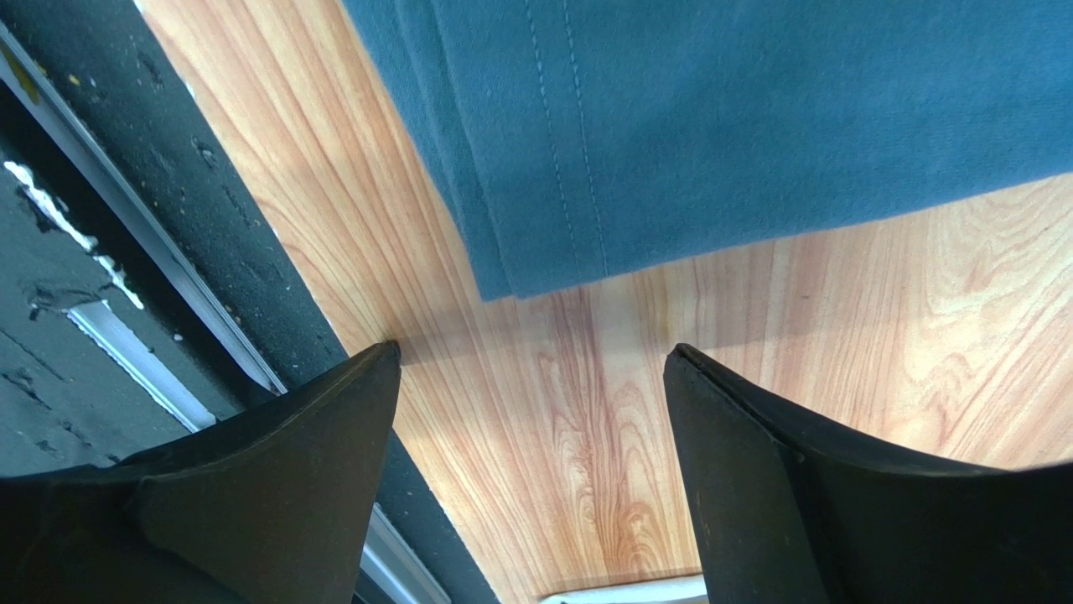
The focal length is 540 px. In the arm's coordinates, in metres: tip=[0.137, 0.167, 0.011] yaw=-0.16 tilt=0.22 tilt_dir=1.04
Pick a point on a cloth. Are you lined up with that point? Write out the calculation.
Cloth: pixel (646, 132)
Spot straight below the gripper: (526, 352)
Error right in the picture ≈ 0.026 m
Error up in the picture ≈ 0.064 m
Picture right, in the arm's axes = (cos(yaw), sin(yaw)) = (cos(-0.16), sin(-0.16)) = (0.987, -0.159)
Picture up, in the arm's axes = (-sin(yaw), cos(yaw)) = (0.159, 0.987)
Move = error right × picture right + error up × picture up = 0.026 × (0.987, -0.159) + 0.064 × (0.159, 0.987) = (0.036, 0.059) m
New position = tip + move = (0.137, 0.167) + (0.036, 0.059) = (0.173, 0.226) m
Distance to move = √(0.036² + 0.059²) = 0.069 m
Lined up (within 0.02 m)? 0.069 ≥ 0.02, so no
